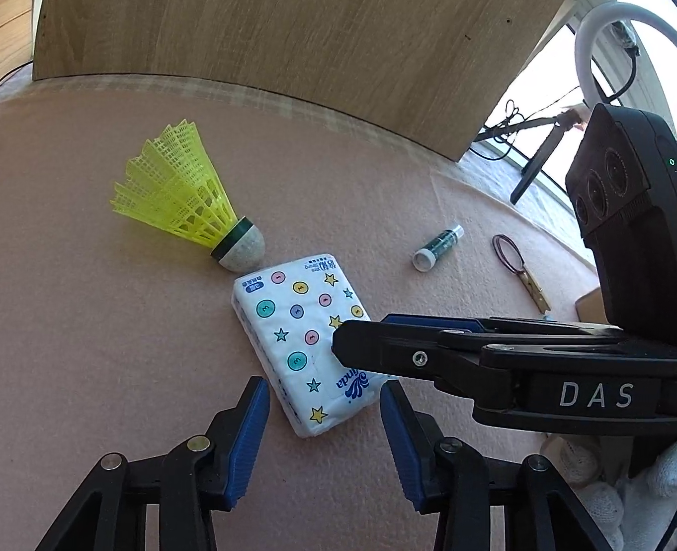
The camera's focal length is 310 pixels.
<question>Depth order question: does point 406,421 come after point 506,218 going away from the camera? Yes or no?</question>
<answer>No</answer>
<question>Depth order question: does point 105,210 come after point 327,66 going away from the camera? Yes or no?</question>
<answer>No</answer>
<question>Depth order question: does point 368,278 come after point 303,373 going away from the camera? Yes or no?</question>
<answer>Yes</answer>
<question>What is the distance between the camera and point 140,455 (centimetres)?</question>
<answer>9.2 cm</answer>
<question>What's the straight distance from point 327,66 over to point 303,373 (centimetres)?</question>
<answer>28.8 cm</answer>
